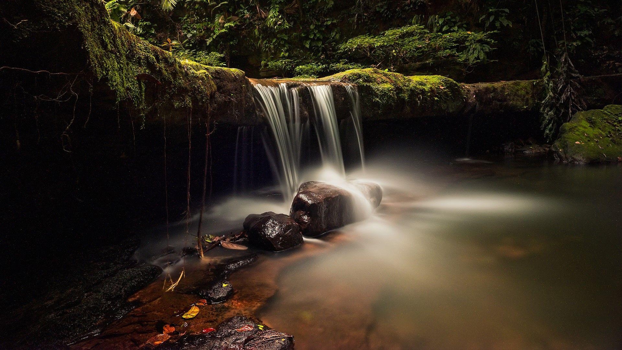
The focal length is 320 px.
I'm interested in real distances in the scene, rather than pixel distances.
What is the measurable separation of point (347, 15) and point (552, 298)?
11.7 metres

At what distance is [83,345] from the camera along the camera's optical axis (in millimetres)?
2154

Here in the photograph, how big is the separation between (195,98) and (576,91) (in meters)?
10.8

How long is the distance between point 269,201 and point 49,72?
3.83m

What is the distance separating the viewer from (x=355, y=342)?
2.18 meters

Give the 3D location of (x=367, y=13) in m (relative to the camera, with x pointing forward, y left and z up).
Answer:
(11.62, -2.09, 5.92)

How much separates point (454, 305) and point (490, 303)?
0.28 meters

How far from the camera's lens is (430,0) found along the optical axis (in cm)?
1101

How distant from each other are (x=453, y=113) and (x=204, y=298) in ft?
24.2

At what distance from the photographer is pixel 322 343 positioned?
2178 mm

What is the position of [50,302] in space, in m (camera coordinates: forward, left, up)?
(2.64, 2.17, -1.06)

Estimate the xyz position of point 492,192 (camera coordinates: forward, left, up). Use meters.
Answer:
(5.86, -3.37, -0.33)

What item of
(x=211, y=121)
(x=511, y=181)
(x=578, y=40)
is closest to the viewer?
(x=211, y=121)

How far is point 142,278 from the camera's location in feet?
9.86

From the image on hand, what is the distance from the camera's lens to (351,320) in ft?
7.88

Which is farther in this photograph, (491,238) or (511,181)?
(511,181)

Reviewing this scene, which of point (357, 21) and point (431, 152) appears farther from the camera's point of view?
point (357, 21)

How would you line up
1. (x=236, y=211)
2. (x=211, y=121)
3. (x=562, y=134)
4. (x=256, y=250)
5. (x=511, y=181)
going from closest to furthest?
(x=256, y=250), (x=211, y=121), (x=236, y=211), (x=511, y=181), (x=562, y=134)

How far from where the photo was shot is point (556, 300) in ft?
8.34

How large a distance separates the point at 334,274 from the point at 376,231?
4.36 feet

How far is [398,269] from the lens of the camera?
129 inches

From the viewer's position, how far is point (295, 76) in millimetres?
11398

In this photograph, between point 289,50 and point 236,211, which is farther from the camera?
point 289,50
